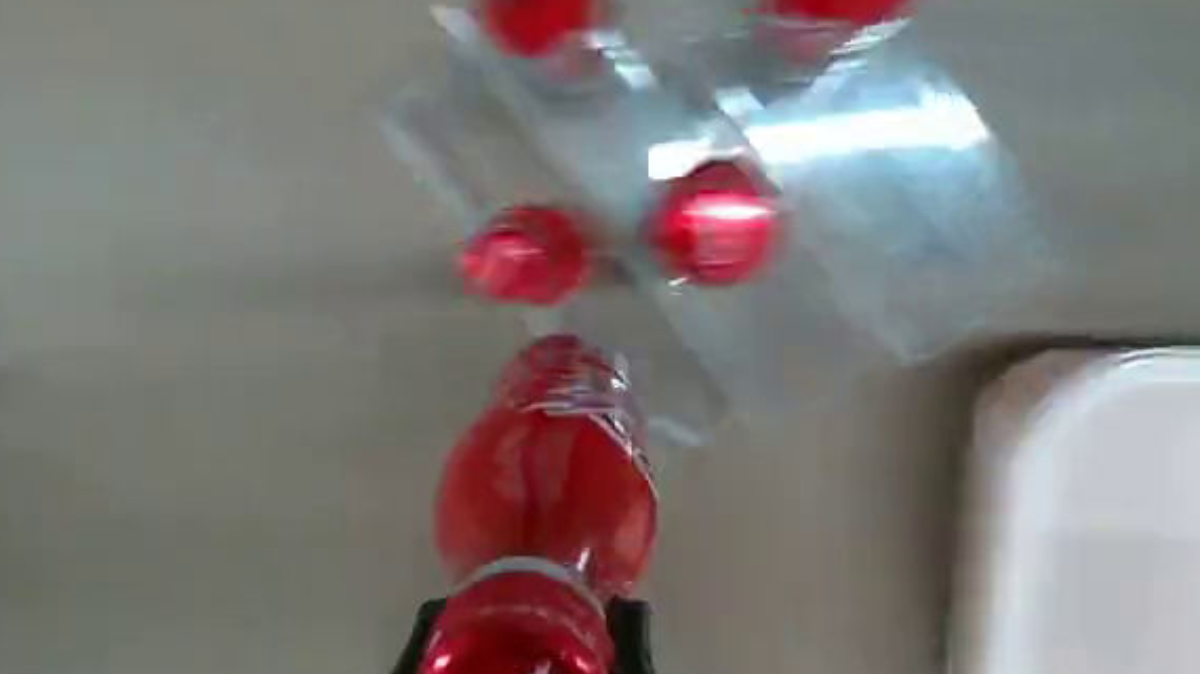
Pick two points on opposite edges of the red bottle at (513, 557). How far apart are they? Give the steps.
Physical size ~ 4.4 cm
Opposite edges: (437, 538), (631, 587)
Size in pixels = sqrt((631 - 437)**2 + (587 - 538)**2) = 200 px
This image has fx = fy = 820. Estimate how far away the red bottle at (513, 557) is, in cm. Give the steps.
Distance = focal length * physical size / size in pixels = 820 * 4.4 / 200 = 18.0 cm
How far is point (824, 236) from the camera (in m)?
0.497
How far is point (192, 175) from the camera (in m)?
0.565
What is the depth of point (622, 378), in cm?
27.1
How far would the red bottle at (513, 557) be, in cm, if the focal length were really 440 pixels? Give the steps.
Distance = focal length * physical size / size in pixels = 440 * 4.4 / 200 = 9.7 cm
